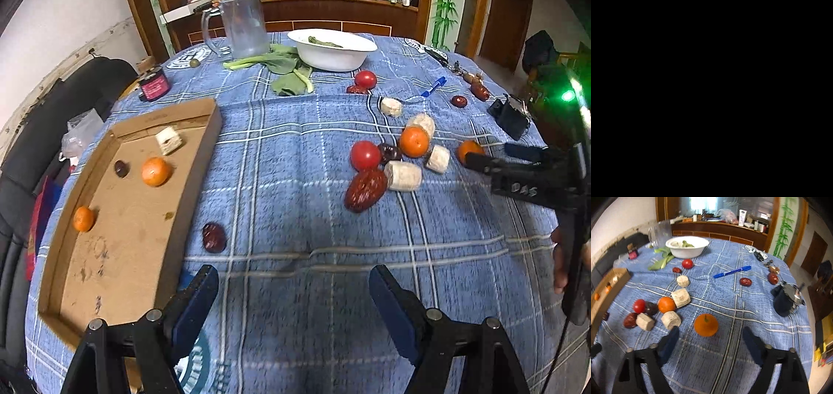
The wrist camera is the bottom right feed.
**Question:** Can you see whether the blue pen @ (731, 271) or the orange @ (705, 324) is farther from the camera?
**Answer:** That would be the blue pen.

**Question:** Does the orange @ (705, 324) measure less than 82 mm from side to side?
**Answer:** yes

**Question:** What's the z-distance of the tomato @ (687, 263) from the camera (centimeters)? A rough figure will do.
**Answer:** I'd say 23 cm.

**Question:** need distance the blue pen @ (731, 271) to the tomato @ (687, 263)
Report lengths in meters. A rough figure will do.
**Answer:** The distance is about 0.12 m.

